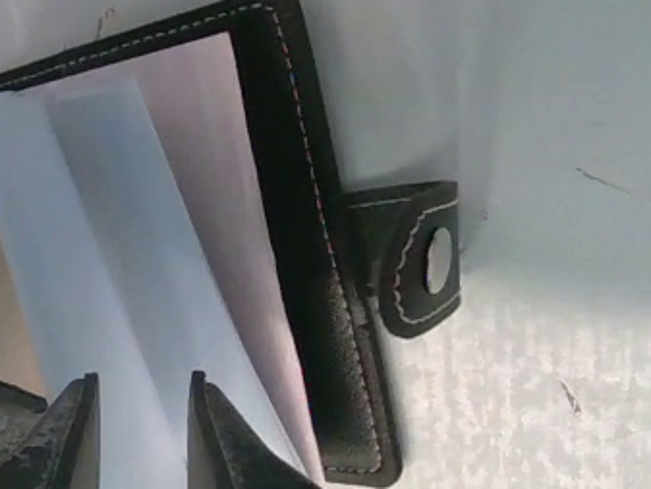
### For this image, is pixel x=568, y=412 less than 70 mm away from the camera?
No

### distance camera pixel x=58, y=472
94 mm

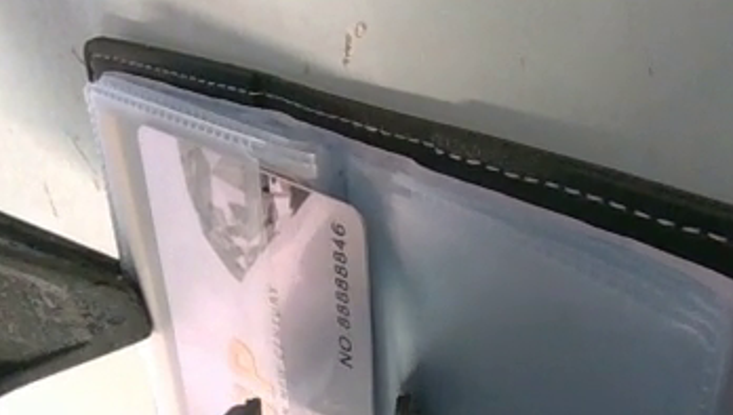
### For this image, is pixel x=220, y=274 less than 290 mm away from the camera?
Yes

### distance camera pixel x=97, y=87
174 mm

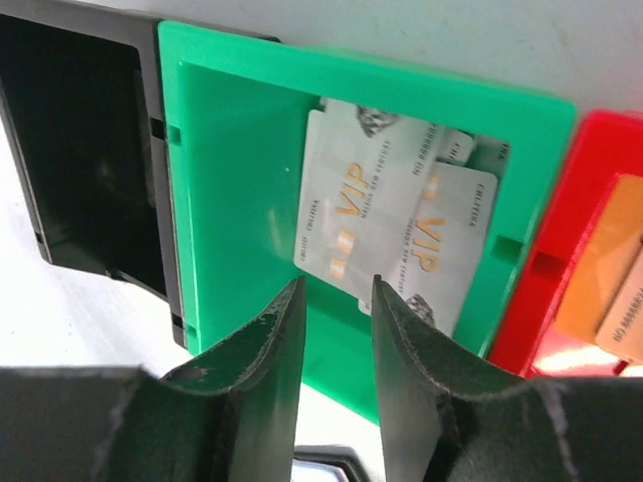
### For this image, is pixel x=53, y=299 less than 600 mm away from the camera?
Yes

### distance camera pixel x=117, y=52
235 mm

